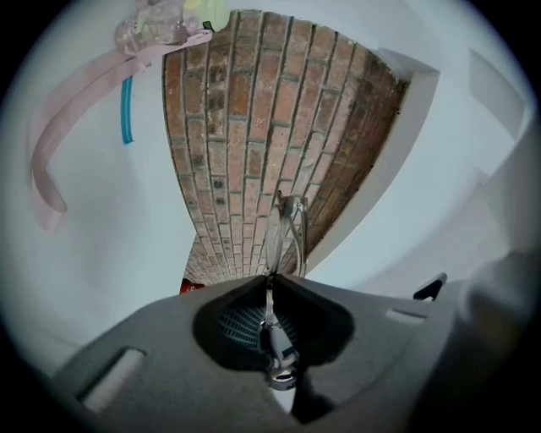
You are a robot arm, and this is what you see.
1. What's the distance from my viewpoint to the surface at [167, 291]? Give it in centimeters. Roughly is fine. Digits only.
32
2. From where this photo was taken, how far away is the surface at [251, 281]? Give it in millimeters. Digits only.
93
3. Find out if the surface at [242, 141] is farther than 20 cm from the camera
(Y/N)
Y
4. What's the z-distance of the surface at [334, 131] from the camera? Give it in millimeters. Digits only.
334
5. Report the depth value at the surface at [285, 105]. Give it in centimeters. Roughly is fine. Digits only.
28
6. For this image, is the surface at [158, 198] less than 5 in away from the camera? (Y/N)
N
